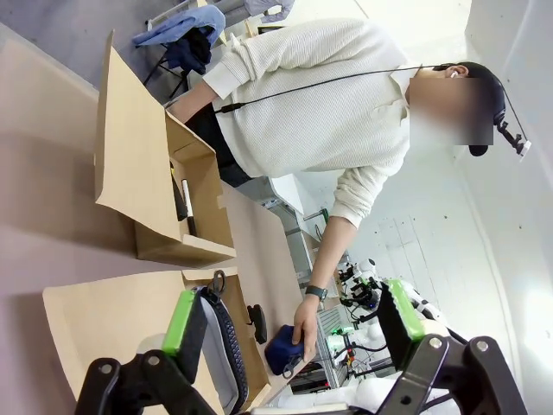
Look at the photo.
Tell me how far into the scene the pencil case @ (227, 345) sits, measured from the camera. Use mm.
431 mm
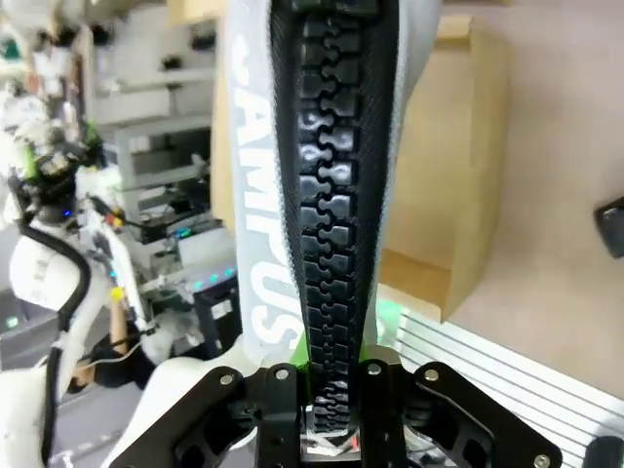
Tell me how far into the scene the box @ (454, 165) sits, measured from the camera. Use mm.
317 mm
